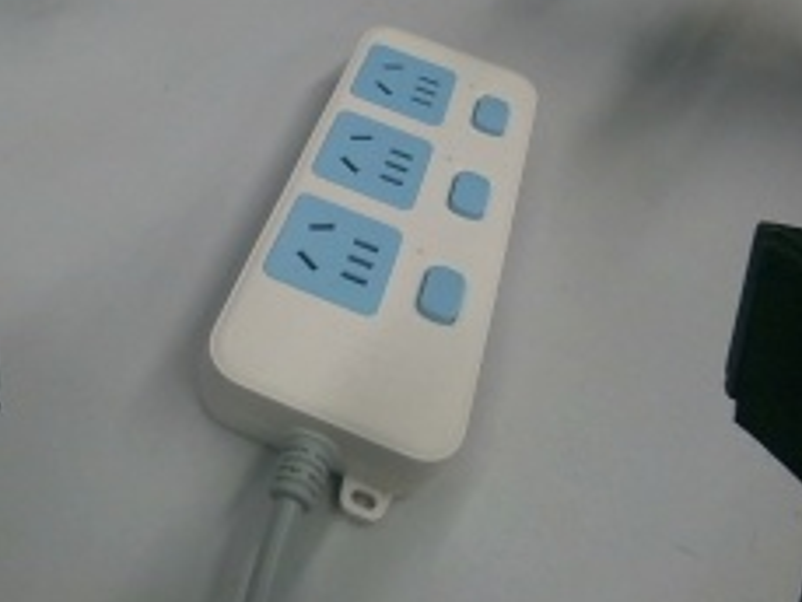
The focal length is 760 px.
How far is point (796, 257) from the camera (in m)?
0.07
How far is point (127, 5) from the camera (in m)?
0.33
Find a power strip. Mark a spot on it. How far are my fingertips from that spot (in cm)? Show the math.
Where the fingertips would meet: pixel (355, 246), depth: about 11.4 cm
Power strip: pixel (362, 250), depth: about 22.5 cm
Forward = object depth - fingertip depth = 22.5 - 11.4 = 11.1 cm
Right of the fingertips: about 1.1 cm
Down from the fingertips: about 0.8 cm
Distance = sqrt(forward^2 + right^2 + down^2) = sqrt(11.1^2 + 1.1^2 + 0.8^2) = 11.2 cm
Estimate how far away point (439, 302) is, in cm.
21.6
